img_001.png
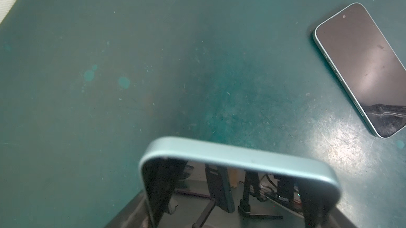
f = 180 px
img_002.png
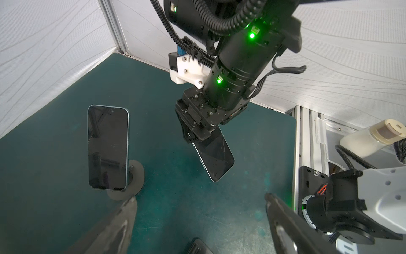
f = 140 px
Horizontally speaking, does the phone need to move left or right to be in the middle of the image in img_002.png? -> right
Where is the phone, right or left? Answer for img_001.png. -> right
